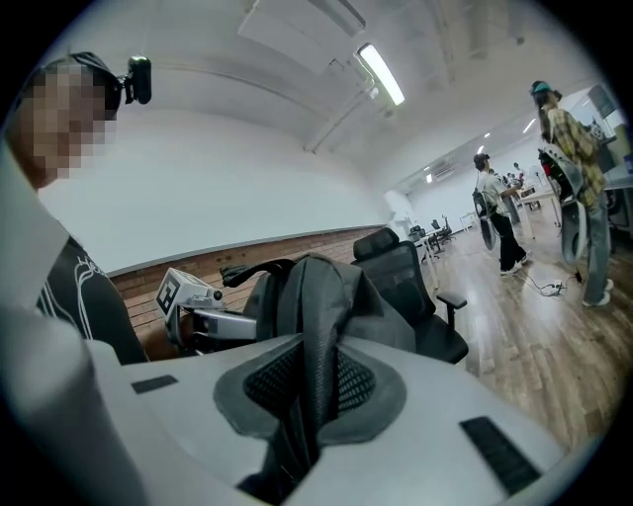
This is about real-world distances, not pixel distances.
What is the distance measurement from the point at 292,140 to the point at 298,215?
1.335m

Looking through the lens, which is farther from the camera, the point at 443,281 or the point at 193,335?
the point at 443,281

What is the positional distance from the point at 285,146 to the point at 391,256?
1.834m

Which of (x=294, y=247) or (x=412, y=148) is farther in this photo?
(x=412, y=148)

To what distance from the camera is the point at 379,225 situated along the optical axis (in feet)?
8.737

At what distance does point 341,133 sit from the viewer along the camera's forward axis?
84.89 inches

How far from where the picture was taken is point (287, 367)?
0.081m

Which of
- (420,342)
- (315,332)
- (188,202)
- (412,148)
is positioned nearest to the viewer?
(315,332)

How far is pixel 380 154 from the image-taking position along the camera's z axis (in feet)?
9.164

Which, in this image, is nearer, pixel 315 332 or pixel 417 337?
pixel 315 332

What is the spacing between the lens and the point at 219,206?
950mm

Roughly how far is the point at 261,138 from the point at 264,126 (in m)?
0.328

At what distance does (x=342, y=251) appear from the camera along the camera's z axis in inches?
74.68

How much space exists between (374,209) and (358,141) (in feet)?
4.587

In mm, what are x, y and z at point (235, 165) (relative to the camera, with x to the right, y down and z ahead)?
(-741, -819, 1135)

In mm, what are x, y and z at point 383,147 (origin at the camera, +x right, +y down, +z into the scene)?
(1425, -2357, 2689)

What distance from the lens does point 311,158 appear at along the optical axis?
6.412 ft

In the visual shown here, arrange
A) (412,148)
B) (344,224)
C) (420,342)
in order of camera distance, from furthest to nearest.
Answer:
(412,148)
(344,224)
(420,342)

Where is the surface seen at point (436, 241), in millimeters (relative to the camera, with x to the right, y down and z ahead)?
(3719, -443, 3953)

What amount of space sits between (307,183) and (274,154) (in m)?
0.512

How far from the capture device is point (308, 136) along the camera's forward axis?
202.6 cm

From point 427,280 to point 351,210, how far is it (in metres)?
1.905

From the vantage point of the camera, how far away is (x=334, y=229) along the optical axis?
1731mm
